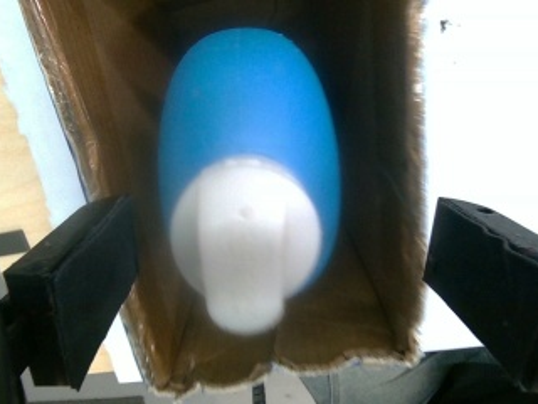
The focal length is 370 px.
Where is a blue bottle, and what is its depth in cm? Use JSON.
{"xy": [249, 160], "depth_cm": 6.7}
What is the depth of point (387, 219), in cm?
12.2
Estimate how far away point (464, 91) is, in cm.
24.5
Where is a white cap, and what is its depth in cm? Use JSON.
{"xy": [246, 231], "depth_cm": 6.2}
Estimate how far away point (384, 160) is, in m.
0.117
